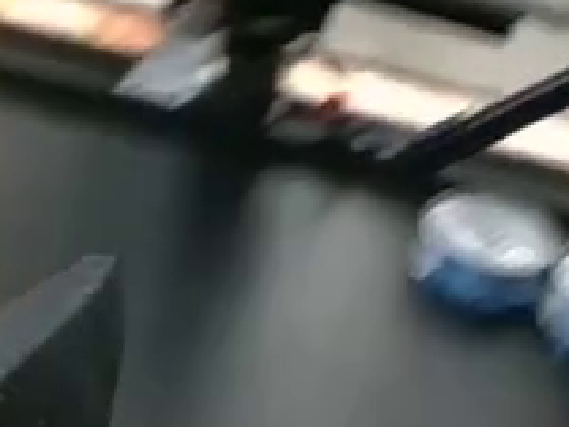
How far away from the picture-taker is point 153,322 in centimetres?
47.6

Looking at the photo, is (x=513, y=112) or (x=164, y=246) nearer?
(x=164, y=246)

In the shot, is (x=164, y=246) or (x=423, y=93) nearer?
(x=164, y=246)

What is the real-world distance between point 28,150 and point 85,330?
1.686 feet

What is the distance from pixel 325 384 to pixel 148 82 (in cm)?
29.0

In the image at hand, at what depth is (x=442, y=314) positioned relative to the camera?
53.1 centimetres

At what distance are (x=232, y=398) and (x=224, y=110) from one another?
26.0 centimetres

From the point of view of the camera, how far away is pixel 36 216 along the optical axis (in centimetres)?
52.8

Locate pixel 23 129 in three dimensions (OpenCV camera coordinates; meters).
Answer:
(-0.178, -0.058, 0.602)

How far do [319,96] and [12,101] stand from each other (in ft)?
0.763

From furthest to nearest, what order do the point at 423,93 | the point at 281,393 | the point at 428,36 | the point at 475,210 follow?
the point at 428,36, the point at 423,93, the point at 475,210, the point at 281,393

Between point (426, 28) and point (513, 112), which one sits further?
point (426, 28)

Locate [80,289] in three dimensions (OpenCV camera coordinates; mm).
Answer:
(-22, 8, 95)

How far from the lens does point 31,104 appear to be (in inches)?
24.69

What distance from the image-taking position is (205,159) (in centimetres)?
61.7

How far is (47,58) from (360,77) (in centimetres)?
26.8

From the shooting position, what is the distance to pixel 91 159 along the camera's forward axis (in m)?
0.588

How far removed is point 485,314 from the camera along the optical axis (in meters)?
0.540

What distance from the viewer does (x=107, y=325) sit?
10.0cm

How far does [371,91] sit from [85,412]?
0.675 m

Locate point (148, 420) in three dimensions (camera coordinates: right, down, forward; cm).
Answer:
(-6.3, 9.5, 42.1)

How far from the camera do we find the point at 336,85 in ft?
2.411

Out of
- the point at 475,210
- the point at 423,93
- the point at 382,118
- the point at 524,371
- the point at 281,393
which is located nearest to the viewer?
the point at 281,393
